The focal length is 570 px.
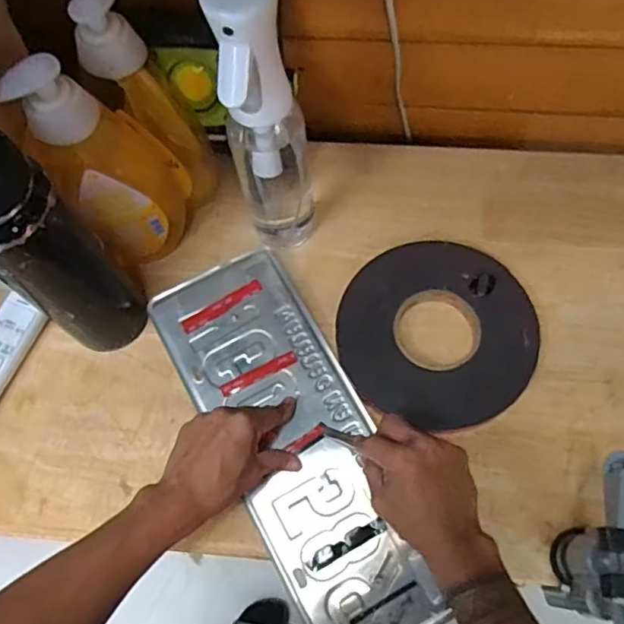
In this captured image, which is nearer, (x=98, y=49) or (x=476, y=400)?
(x=98, y=49)

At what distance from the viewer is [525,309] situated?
555 millimetres

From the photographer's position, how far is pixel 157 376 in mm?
570

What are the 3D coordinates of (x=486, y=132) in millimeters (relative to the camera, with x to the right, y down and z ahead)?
(213, -217, 704)

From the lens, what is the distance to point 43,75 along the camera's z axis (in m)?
0.423

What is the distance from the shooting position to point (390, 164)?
25.62 inches

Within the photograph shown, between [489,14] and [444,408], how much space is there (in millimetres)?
381

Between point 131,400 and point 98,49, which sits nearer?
point 98,49

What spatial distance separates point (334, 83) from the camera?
0.656 m

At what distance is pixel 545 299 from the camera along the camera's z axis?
580 mm

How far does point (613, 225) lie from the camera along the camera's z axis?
1.980ft

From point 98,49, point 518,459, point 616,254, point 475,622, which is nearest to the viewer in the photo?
point 475,622

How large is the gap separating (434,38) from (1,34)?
388mm

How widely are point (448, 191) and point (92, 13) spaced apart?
0.376 m

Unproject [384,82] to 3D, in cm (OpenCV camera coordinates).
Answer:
(8.0, -25.0, 63.9)

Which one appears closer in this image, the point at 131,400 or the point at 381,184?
the point at 131,400

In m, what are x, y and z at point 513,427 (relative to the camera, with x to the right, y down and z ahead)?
(0.190, 0.109, 0.530)

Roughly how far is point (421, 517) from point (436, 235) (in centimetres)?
31.3

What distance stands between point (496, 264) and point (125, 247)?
36.9 cm

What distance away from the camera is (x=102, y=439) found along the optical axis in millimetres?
548

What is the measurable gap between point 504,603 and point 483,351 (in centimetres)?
23.8

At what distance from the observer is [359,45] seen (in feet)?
2.005

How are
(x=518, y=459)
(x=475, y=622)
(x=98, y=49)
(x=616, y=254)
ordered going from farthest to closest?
(x=616, y=254) → (x=518, y=459) → (x=98, y=49) → (x=475, y=622)
